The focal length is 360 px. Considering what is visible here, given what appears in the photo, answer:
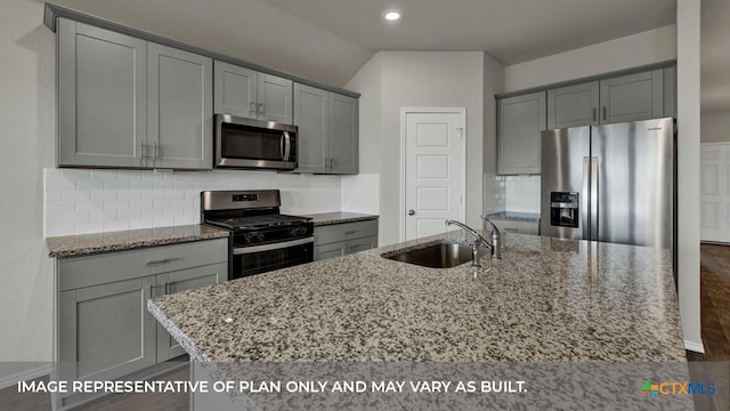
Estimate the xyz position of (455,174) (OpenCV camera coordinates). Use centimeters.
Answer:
(96, -33, 384)

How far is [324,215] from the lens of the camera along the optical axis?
3.94 meters

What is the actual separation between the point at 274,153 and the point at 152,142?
0.97 meters

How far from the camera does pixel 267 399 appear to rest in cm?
60

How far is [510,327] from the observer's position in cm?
88

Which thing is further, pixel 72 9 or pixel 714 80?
pixel 714 80

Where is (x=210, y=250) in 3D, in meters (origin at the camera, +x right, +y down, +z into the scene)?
(-1.06, 0.31, 2.50)

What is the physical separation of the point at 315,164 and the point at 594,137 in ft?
8.23

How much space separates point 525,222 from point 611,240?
2.58 ft

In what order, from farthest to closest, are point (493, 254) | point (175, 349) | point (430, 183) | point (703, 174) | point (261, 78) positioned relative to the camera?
point (703, 174)
point (430, 183)
point (261, 78)
point (175, 349)
point (493, 254)

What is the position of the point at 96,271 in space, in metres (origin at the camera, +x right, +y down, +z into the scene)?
(-1.50, 0.37, 2.02)

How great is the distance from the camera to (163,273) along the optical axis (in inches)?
89.6

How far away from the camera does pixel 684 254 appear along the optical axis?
270 centimetres

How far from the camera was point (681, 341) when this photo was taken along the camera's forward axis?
80 cm

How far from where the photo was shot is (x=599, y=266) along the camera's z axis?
1.47 meters

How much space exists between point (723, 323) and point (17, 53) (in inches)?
226

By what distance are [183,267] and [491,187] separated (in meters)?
3.14

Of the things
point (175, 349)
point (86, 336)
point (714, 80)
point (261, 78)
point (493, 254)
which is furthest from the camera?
point (714, 80)

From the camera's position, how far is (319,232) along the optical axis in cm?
330

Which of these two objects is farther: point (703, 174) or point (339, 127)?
point (703, 174)

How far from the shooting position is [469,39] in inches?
140

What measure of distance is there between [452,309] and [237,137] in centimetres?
247

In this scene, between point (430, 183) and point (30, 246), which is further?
point (430, 183)
